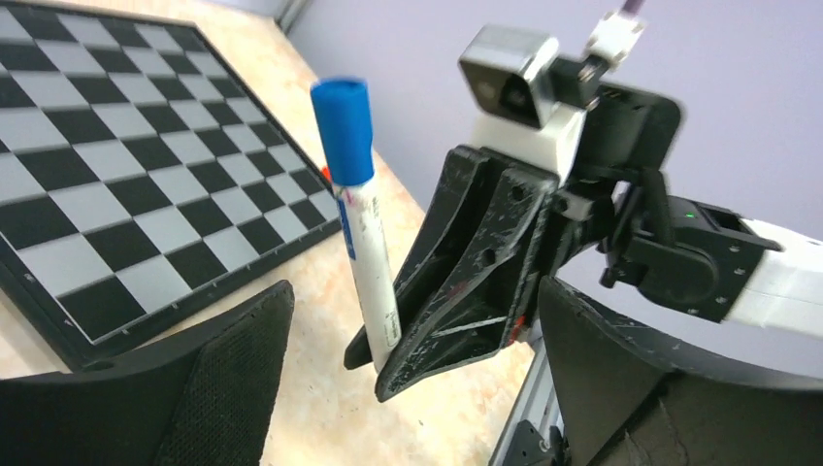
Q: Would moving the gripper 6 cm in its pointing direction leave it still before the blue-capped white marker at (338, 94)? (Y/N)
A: N
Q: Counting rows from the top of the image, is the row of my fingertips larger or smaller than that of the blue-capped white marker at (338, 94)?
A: larger
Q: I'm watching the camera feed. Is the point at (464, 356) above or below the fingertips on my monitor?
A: below
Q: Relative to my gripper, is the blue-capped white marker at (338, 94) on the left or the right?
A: left
